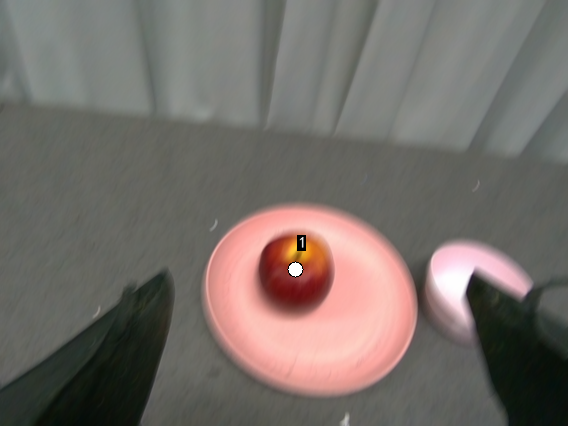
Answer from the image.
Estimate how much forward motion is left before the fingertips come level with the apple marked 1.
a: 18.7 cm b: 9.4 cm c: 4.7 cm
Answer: a
